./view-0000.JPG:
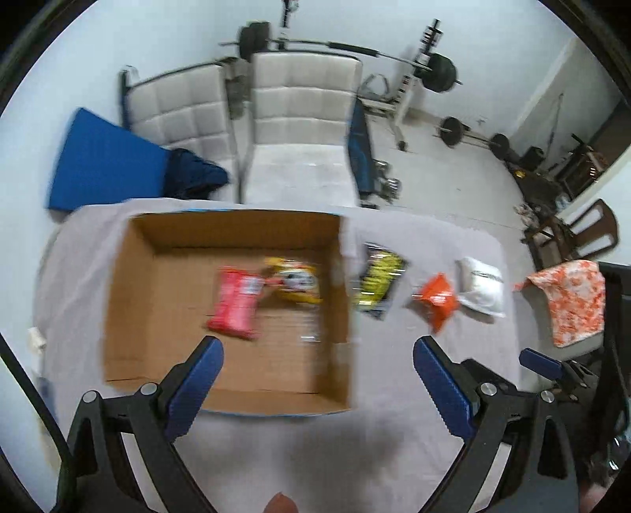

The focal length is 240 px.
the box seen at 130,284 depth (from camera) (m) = 0.29
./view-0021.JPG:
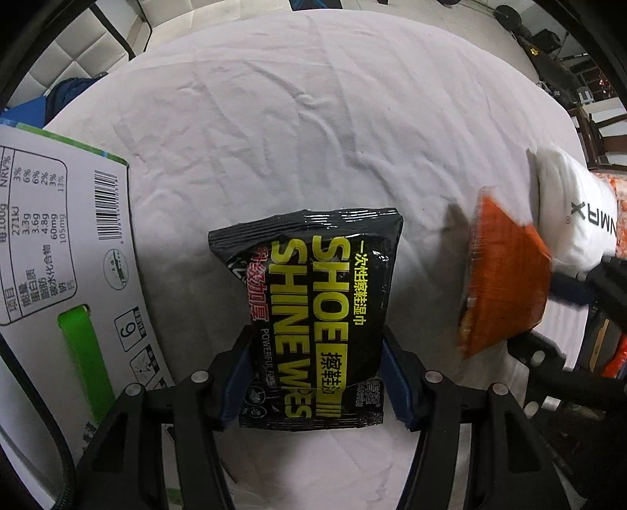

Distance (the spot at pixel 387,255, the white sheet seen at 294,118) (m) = 0.10
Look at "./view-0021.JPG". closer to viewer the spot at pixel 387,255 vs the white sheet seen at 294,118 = spot at pixel 387,255
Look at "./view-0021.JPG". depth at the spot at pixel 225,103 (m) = 0.12
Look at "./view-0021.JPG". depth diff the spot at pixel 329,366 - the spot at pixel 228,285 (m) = -0.04
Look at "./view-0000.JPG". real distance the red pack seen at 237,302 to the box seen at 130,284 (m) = 0.18
